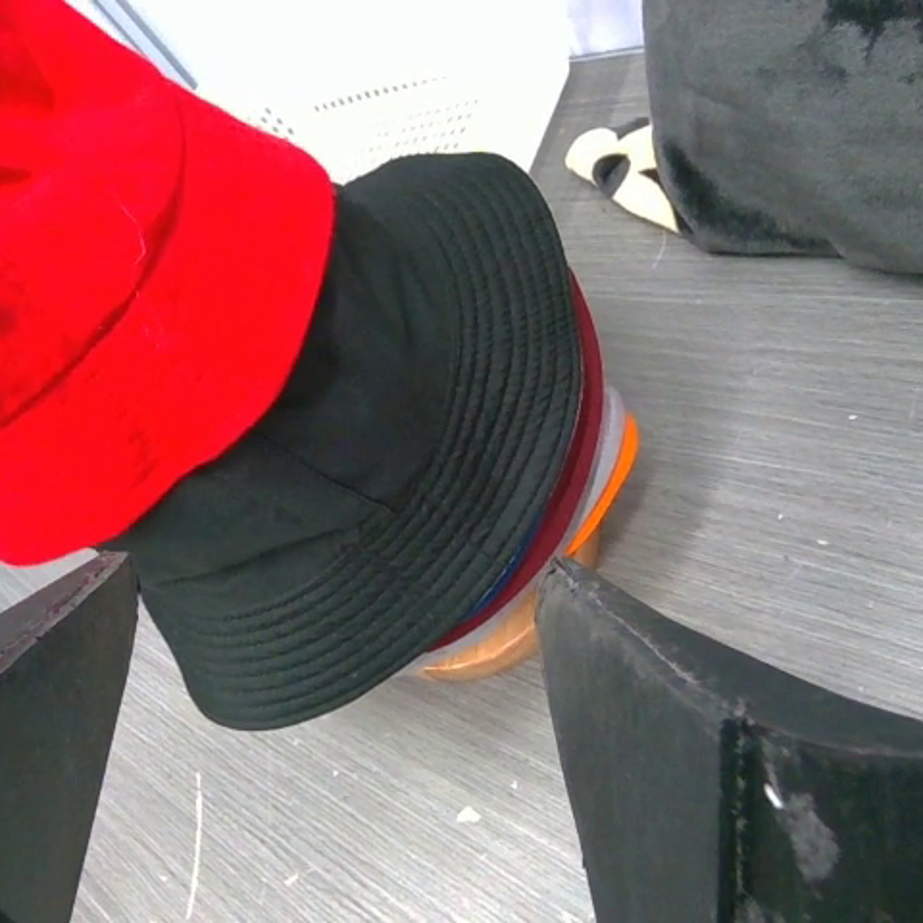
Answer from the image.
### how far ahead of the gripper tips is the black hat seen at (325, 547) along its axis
0.088 m

